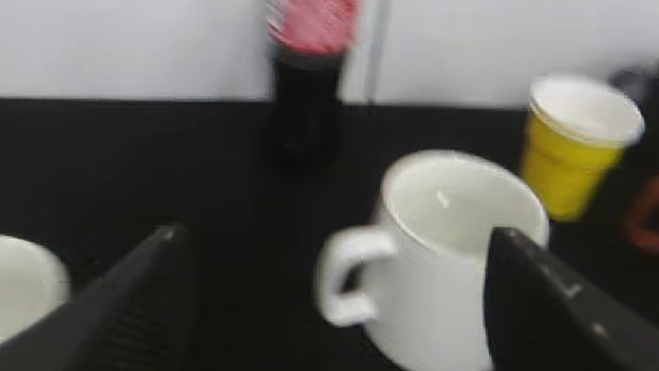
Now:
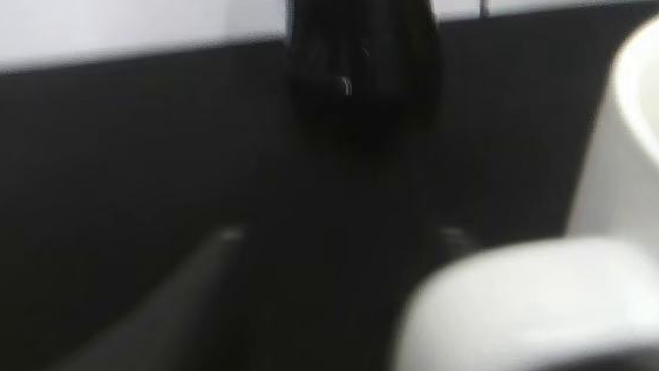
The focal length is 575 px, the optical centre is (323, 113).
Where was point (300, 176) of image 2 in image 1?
[270, 187]
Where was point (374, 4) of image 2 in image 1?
[314, 113]
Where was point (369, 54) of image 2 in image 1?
[309, 134]
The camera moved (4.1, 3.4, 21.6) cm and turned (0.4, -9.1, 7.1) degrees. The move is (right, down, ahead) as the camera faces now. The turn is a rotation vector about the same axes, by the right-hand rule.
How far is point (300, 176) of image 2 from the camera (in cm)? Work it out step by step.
In image 1: (270, 187)
Lens distortion: small
With the camera's turn undone = (270, 187) rotated by (-0.4, 9.1, -7.1) degrees = (371, 191)
Parallax in x = 371 - 300 = 71 px
Pixels from centre = 371 - 323 = 48 px
Depth = (focal length × move right - pixels from centre × move ahead) / parallax = (575 × 4.1 - 48 × 21.6) / 71 = (2357.5 - 1036.8) / 71 = 1320.7 / 71 = 18.6 cm
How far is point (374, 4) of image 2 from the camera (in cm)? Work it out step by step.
In image 1: (314, 113)
Lens distortion: small
With the camera's turn undone = (314, 113) rotated by (-0.4, 9.1, -7.1) degrees = (406, 112)
Parallax in y = 112 - 4 = 108 px
Pixels from centre = 112 - 113 = -1 px
Depth = (focal length × move down - pixels from centre × move ahead) / parallax = (575 × 3.4 - (-1) × 21.6) / 108 = (1955 - (-21.6)) / 108 = 1976.6 / 108 = 18.3 cm
